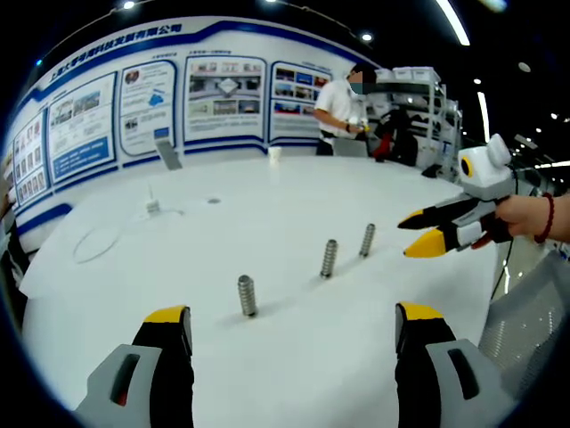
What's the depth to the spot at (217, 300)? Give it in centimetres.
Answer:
Roughly 20.6 cm from the viewpoint.
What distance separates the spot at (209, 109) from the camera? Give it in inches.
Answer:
The depth is 66.9 in.
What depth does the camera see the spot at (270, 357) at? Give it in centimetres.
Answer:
The depth is 14.6 cm.
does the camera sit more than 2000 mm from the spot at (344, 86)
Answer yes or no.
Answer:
No
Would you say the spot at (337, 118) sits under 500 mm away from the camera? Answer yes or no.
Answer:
No
